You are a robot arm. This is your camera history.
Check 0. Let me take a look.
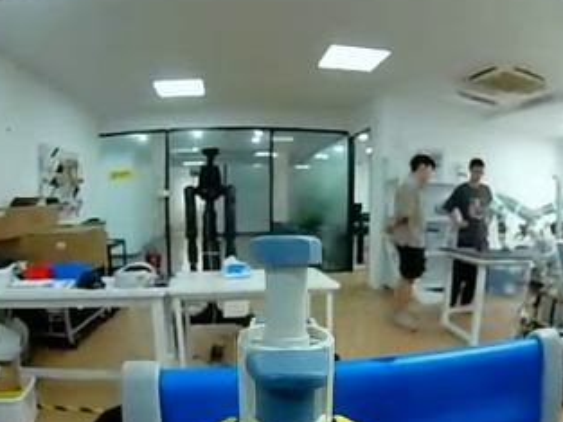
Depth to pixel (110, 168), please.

~18.3 feet

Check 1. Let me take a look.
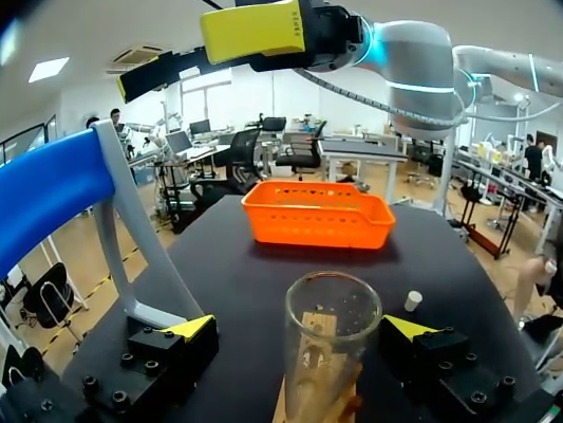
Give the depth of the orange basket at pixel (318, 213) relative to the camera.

~1.3 feet

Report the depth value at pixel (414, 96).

~0.7 feet

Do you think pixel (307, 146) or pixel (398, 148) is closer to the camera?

Pixel (307, 146)

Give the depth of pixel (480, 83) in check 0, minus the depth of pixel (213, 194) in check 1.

7.2 feet

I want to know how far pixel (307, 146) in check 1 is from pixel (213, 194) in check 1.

~5.4 feet

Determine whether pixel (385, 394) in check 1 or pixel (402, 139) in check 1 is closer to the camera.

Pixel (385, 394) in check 1

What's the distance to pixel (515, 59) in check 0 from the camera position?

~9.8 feet

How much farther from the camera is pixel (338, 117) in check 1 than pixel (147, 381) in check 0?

14.8 feet

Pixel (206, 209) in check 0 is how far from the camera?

~10.0 feet

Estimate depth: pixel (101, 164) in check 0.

~18.3 feet

